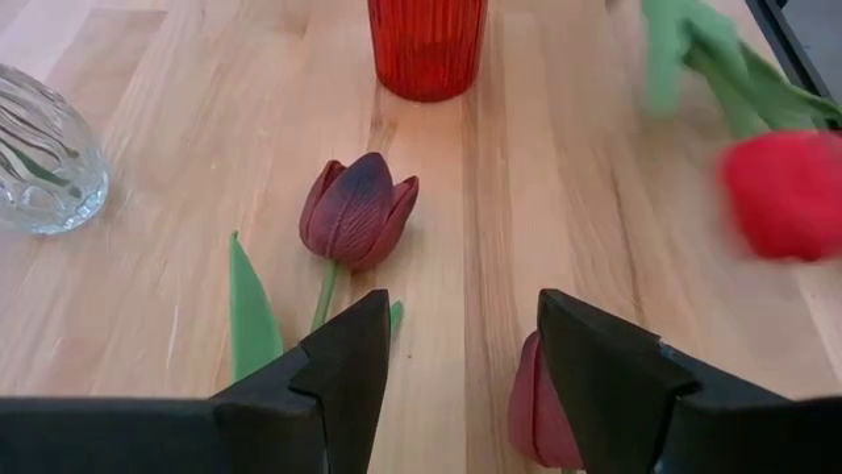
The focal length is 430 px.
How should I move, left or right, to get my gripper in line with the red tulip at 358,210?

Left

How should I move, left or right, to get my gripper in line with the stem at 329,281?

Left

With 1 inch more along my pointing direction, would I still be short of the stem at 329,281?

Yes

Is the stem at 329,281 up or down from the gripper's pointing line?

Down

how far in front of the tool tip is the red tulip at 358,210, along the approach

~6.2 centimeters

